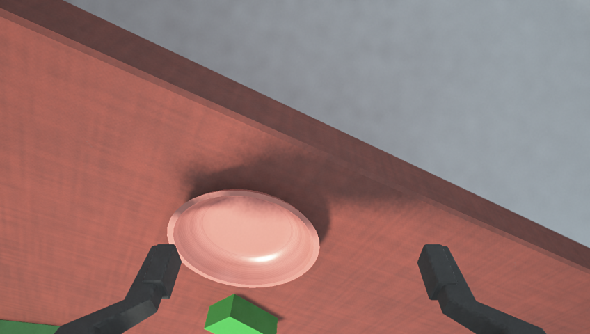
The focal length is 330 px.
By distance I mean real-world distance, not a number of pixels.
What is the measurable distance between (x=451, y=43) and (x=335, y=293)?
764mm

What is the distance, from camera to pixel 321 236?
18.2cm

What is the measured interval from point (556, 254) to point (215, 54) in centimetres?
79.3

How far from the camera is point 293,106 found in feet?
2.955

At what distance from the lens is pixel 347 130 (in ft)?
3.093

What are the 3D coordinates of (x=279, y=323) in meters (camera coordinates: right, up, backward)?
(-0.012, -0.118, -0.247)

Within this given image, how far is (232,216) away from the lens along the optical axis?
168 mm

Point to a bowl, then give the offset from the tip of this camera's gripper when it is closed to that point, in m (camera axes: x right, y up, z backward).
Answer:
(243, 238), offset (-0.030, -0.003, -0.040)

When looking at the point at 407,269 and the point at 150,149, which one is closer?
the point at 150,149

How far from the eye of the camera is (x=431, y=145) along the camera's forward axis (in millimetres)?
967

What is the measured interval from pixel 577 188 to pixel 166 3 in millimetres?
1324

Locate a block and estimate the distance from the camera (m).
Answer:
[239, 318], 0.215 m

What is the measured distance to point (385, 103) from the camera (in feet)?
2.903

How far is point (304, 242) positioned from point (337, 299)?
0.252ft

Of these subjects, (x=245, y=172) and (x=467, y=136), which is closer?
(x=245, y=172)

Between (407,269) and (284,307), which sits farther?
(284,307)

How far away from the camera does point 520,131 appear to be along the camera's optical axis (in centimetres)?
92.7

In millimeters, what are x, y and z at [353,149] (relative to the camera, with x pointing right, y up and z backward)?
(29, 9, -162)

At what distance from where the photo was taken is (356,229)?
6.98 inches
